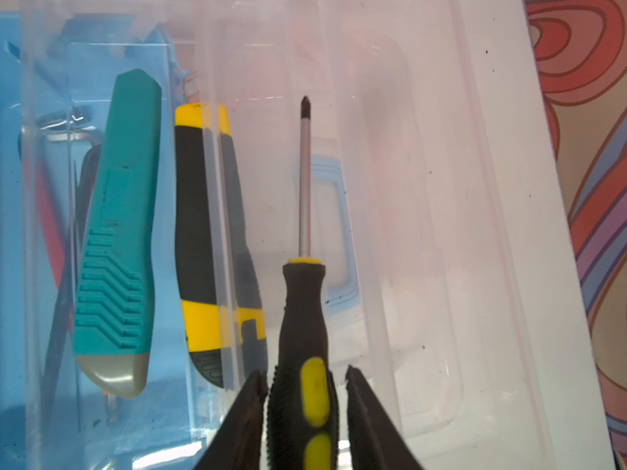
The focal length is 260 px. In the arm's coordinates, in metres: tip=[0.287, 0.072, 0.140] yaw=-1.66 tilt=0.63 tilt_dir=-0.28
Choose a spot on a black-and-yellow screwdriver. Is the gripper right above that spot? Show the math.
Black-and-yellow screwdriver: at (303, 406)
Going straight down, the gripper lands at: (297, 383)
Offset right in the picture ≈ -0.001 m
Offset up in the picture ≈ 0.000 m
Picture right, in the arm's axes = (cos(yaw), sin(yaw)) = (cos(-1.66), sin(-1.66)) = (-0.089, -0.996)
Picture up, in the arm's axes = (-sin(yaw), cos(yaw)) = (0.996, -0.089)
Move = offset right × picture right + offset up × picture up = -0.001 × (-0.089, -0.996) + 0.000 × (0.996, -0.089) = (0.000, 0.001) m
Goal = tip + move = (0.287, 0.072) + (0.000, 0.001) = (0.287, 0.073) m
Distance to move = √(0.000² + 0.001²) = 0.001 m
Lined up (within 0.02 m)? 0.001 < 0.02, so yes
